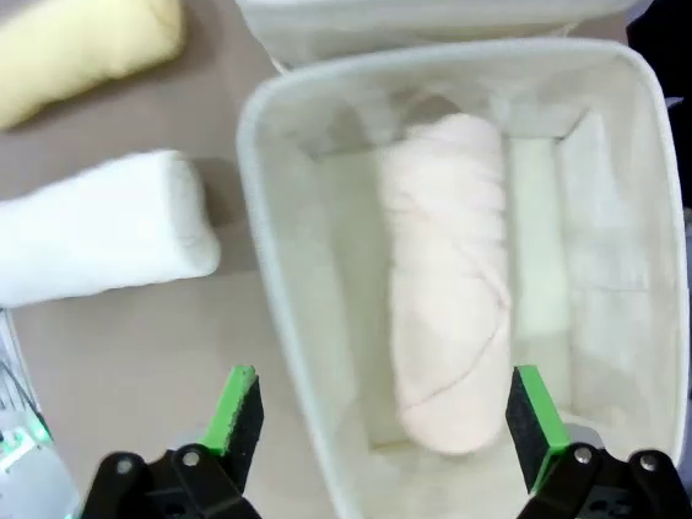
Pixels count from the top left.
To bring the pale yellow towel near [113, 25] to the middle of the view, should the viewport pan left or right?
Left.
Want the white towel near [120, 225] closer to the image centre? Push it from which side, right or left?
Left.
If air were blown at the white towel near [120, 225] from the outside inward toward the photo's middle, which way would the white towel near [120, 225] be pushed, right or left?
Right.
